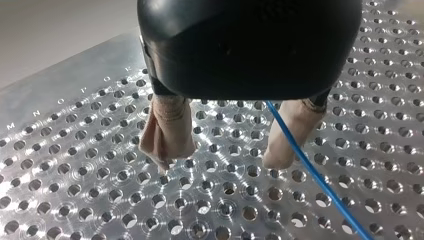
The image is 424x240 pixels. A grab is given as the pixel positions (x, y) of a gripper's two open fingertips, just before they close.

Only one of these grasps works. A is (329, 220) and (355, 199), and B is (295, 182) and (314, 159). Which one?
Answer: B

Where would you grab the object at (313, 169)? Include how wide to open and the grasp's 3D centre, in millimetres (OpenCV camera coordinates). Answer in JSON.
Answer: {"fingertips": [[280, 164], [345, 186]], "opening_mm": 40, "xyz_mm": [60, 28, 187]}

